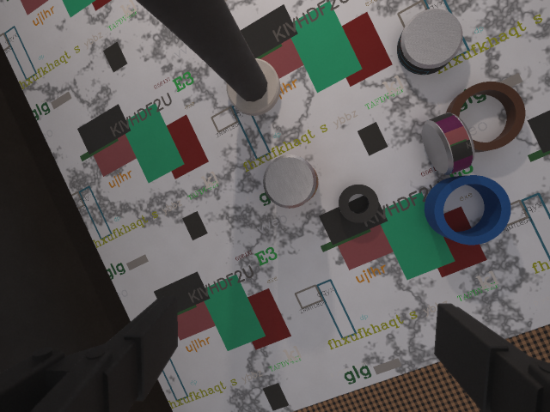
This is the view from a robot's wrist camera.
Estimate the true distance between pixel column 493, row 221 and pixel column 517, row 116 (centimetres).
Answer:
15.5
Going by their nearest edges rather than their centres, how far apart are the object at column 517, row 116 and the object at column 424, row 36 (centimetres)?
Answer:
4.7
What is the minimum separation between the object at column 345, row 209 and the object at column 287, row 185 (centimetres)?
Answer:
3.9
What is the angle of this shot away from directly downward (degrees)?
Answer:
10
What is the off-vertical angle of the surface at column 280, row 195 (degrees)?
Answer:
90
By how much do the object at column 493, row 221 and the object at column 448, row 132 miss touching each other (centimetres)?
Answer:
0.9
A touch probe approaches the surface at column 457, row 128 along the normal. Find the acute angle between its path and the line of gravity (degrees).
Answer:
21
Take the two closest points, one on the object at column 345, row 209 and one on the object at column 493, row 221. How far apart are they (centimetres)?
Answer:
7.4
